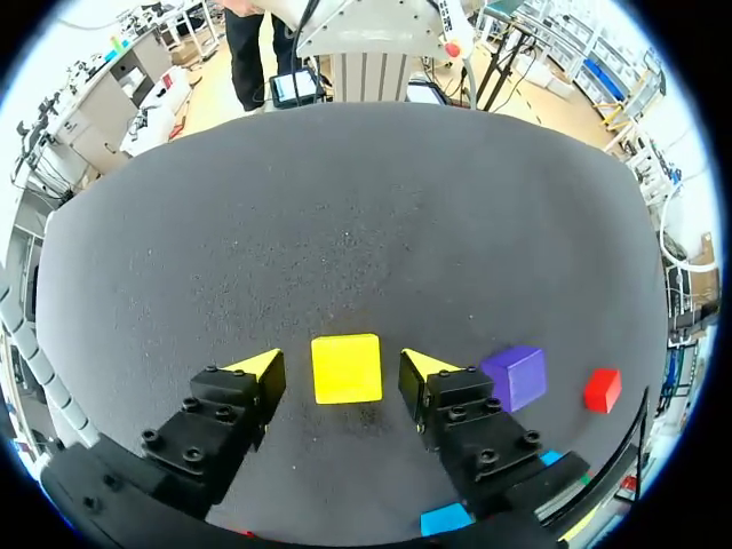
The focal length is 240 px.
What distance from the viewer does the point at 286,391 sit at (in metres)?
0.12

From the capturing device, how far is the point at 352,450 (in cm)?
11.4

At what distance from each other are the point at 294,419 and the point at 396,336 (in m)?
0.08

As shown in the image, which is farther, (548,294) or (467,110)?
(467,110)

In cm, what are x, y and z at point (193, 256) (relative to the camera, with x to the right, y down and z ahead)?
(-10.7, -0.7, 14.1)

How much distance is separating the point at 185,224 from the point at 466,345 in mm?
208

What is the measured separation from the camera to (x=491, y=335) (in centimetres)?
13.0

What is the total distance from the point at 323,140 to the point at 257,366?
15.7 cm

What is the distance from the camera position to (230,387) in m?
0.07

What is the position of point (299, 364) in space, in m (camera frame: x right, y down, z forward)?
(-0.029, 0.055, 0.127)

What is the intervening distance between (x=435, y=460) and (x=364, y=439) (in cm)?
5.1

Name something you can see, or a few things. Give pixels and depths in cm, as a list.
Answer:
- loose yellow cube (348, 367): 9.9 cm

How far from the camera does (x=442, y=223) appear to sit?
148mm

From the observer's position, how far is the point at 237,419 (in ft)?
0.19

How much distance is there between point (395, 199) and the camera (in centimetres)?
15.2

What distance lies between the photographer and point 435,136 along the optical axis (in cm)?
16.7

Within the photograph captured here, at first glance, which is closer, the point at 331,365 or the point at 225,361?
the point at 331,365

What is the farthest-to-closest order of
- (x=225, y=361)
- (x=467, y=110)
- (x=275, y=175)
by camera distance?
(x=467, y=110), (x=275, y=175), (x=225, y=361)
